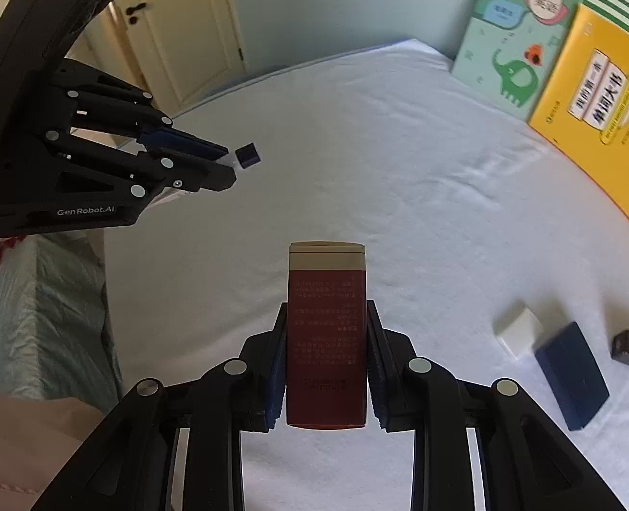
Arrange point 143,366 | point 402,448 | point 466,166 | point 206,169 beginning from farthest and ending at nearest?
point 466,166 > point 143,366 > point 402,448 > point 206,169

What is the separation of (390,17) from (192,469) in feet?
2.48

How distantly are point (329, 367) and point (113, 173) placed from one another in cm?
11.2

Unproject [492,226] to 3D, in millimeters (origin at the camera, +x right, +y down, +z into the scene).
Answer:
(173, -27, 249)

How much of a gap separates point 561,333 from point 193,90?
76.73 inches

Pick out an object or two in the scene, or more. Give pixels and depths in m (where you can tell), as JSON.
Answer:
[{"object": "tube cap", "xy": [247, 156], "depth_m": 0.153}, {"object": "grey-green bag", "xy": [31, 310]}, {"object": "door", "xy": [170, 13], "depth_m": 1.042}]

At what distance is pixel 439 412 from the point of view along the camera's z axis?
0.06 metres

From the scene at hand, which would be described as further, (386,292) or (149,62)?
(149,62)

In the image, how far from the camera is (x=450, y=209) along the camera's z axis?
0.869 feet

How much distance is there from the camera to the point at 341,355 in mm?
90

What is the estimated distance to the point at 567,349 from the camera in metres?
0.16

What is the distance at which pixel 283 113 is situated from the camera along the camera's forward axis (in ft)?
1.21

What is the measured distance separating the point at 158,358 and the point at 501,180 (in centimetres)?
38.8

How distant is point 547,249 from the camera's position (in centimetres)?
22.7

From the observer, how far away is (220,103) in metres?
0.40

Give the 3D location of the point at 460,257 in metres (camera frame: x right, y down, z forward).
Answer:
(0.128, 0.003, 0.239)

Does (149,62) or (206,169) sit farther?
(149,62)

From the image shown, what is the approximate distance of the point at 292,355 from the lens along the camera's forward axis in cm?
9.1
